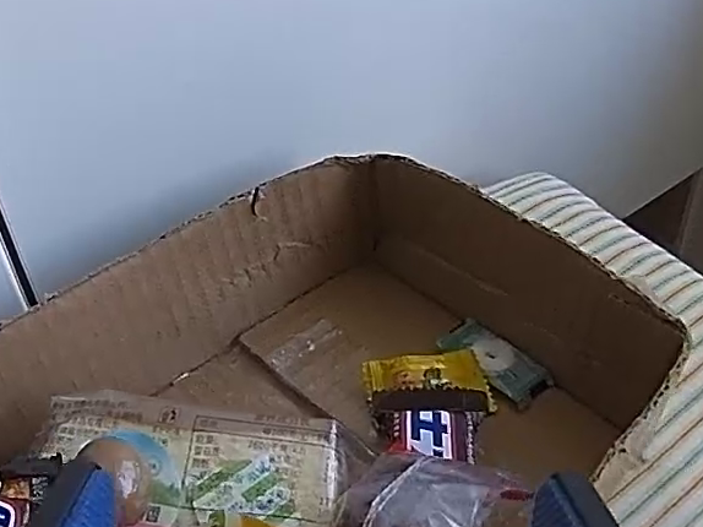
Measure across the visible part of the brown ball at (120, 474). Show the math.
Real size ≈ 2.6 cm
Endpoints: (99, 437), (144, 514)
Size in pixels = √((144 − 99)² + (514 − 437)²) = 89 px
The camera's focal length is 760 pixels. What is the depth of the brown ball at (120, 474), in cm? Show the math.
Depth = focal length × real size / size in pixels = 760 × 2.6 / 89 = 22.2 cm
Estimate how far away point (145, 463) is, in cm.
21.9
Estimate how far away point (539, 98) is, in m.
0.435
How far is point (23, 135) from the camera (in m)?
0.260
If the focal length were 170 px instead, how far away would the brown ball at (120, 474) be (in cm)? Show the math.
Depth = focal length × real size / size in pixels = 170 × 2.6 / 89 = 5.0 cm
